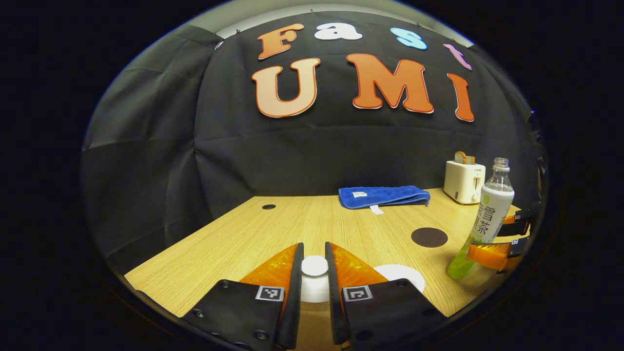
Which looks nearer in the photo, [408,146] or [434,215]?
[434,215]

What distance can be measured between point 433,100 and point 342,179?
0.569 meters

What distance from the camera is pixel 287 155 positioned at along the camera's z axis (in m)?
0.627

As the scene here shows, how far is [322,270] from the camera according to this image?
0.095 m

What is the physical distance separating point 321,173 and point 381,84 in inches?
19.47

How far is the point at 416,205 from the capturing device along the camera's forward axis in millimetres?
441

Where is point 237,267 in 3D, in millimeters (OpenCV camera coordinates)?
(-138, 187, 217)

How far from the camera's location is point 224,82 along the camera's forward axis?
20.82 inches

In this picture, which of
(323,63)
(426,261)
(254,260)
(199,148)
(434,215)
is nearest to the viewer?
(426,261)

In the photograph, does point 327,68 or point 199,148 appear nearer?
point 327,68

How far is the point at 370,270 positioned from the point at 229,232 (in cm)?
39.2

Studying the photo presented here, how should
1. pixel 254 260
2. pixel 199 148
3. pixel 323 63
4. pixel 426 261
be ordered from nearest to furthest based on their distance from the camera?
pixel 426 261 → pixel 254 260 → pixel 323 63 → pixel 199 148

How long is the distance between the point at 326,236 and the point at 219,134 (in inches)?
25.97

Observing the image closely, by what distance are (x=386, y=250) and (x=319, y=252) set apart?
136 mm

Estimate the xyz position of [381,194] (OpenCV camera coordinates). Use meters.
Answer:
(0.256, 0.072, 0.539)

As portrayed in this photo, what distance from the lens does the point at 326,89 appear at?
20.21 inches

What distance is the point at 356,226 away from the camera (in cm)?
38.1

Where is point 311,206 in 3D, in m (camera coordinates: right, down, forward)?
(-0.004, 0.121, 0.559)

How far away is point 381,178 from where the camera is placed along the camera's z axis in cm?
59.5

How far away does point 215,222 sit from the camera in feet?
1.359

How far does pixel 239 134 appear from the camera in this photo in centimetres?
61.1

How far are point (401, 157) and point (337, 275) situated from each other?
1.954 ft

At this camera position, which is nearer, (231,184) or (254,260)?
(254,260)
